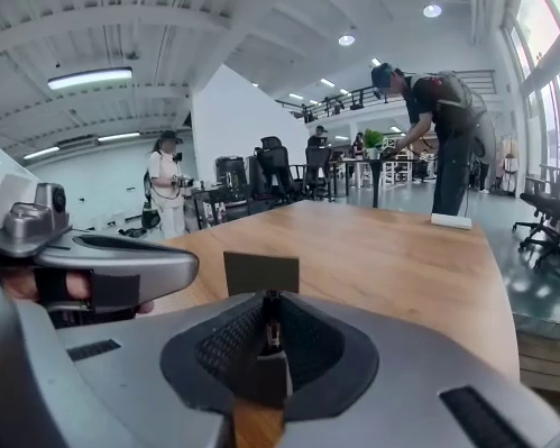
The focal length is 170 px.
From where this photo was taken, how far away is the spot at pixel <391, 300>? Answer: ~0.27 m
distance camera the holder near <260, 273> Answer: ~0.17 m
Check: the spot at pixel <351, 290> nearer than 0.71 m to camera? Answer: yes
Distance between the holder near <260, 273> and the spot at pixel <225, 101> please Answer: ~3.86 m
